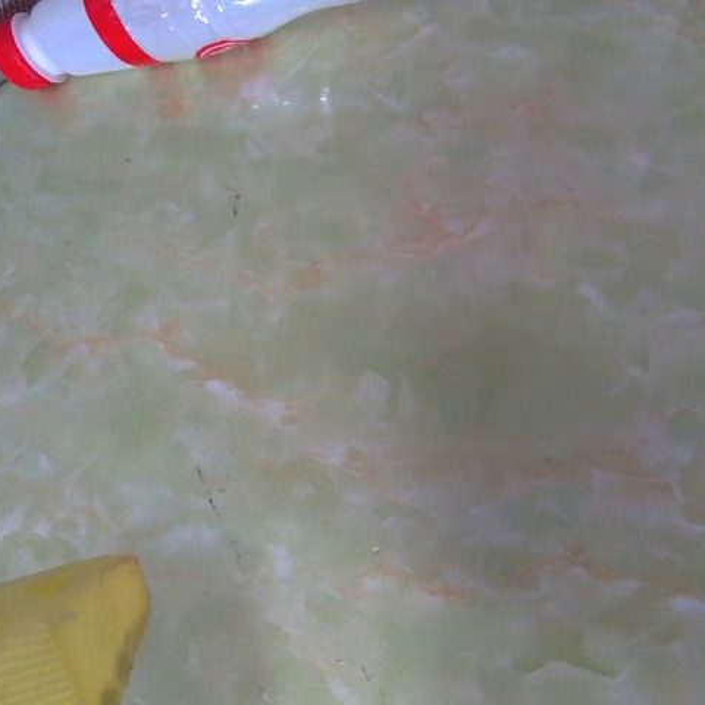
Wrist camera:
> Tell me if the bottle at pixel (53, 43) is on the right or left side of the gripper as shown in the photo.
Left
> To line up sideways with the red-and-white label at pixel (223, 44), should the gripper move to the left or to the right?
Left
